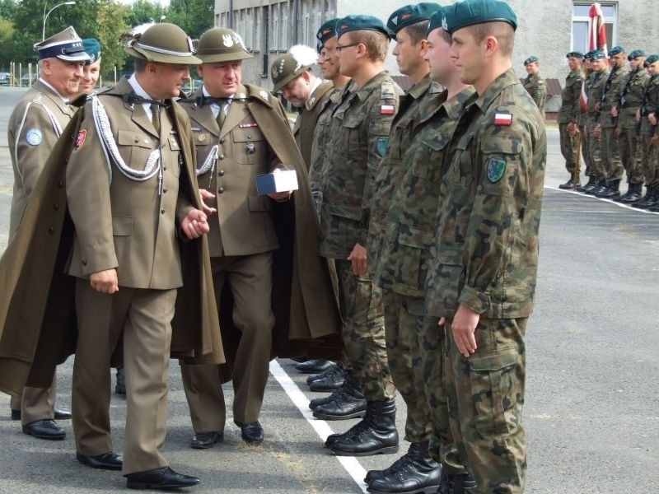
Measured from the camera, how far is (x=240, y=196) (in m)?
6.27

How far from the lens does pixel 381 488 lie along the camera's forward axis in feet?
17.7

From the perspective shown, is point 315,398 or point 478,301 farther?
point 315,398

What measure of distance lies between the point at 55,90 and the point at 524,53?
39.3 m

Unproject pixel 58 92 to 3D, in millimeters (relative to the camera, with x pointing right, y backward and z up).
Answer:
(-1517, -6574, 863)

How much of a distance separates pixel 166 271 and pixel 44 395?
1274 millimetres

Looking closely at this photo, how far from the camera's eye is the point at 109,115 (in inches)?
215

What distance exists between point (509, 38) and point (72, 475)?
295 cm

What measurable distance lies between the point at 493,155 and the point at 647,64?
592 inches

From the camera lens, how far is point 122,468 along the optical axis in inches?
220

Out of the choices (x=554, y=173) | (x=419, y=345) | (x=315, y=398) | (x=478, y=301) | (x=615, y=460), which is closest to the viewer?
(x=478, y=301)

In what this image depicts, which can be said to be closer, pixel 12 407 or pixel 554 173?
pixel 12 407

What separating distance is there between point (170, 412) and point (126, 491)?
1.46 metres

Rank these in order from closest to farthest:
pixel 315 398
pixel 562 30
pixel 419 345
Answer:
pixel 419 345 → pixel 315 398 → pixel 562 30

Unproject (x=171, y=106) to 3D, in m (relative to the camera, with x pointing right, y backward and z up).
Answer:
(-0.76, -5.69, 0.68)

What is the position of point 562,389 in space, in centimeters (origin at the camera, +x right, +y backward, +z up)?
(149, -752, -91)

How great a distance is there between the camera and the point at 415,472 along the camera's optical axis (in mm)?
5465

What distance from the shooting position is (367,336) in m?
6.23

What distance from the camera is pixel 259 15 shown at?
60656mm

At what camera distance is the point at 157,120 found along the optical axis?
18.4 ft

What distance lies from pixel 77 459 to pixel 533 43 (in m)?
40.5

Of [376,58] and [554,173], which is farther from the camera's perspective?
[554,173]

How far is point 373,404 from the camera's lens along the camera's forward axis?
6.17 m
